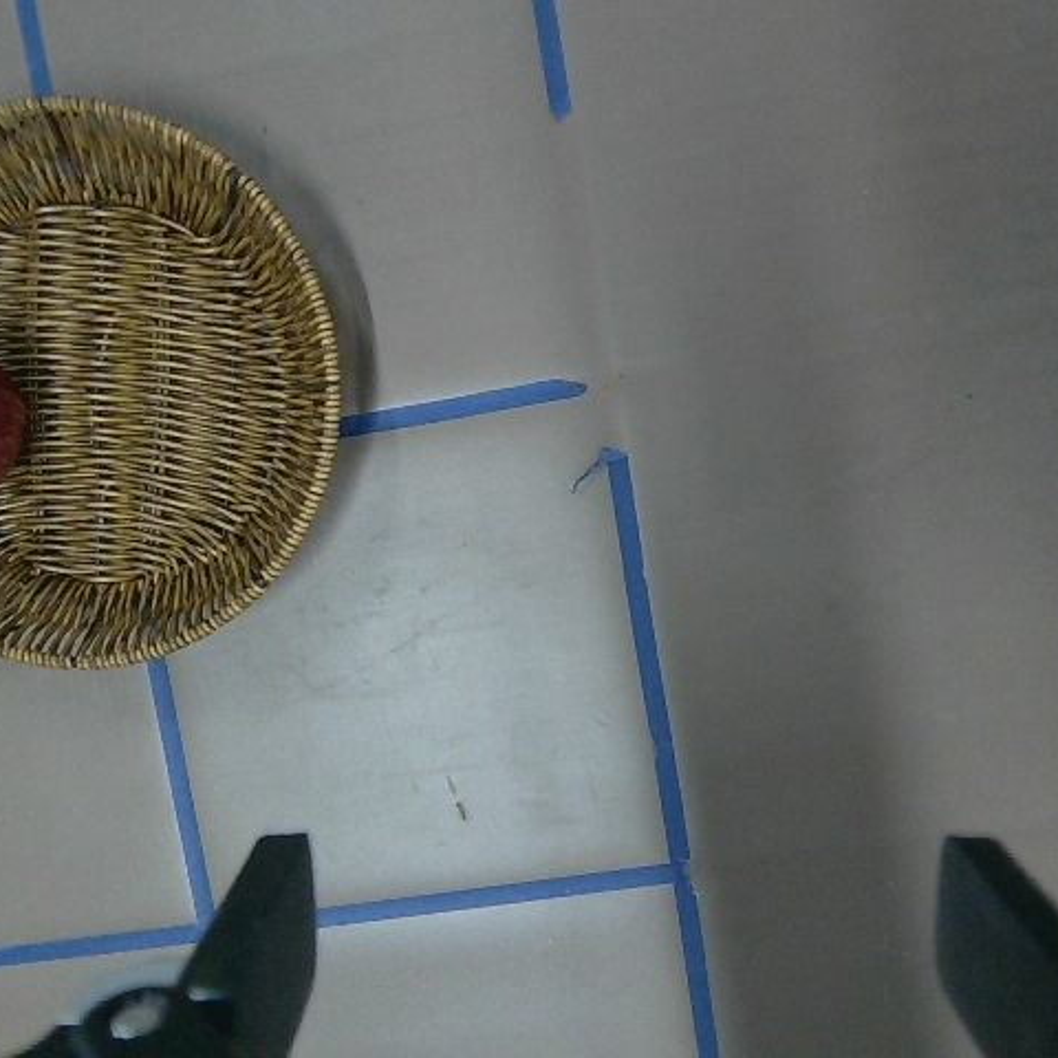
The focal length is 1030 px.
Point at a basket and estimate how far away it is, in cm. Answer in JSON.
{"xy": [76, 236], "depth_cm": 47.9}
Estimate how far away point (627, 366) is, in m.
0.473
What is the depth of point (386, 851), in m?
0.512
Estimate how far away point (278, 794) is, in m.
0.513
